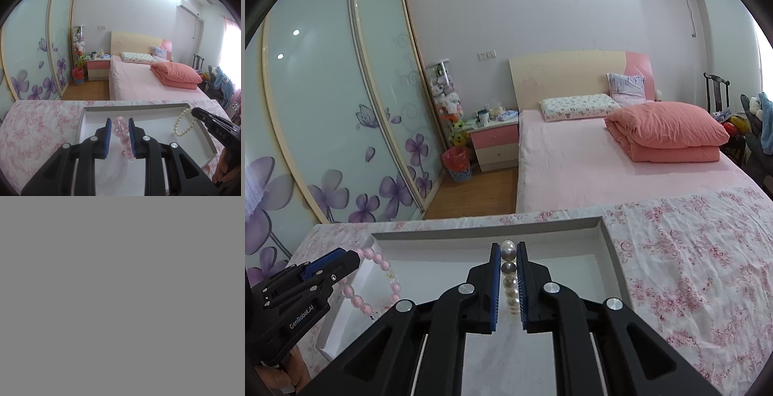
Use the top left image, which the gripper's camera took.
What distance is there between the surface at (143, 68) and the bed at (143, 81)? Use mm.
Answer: ~460mm
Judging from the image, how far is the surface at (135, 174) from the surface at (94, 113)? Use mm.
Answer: ~167mm
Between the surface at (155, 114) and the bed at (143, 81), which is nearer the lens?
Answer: the surface at (155, 114)
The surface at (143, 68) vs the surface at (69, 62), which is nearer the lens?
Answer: the surface at (143, 68)
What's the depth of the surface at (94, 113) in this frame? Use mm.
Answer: ~222mm
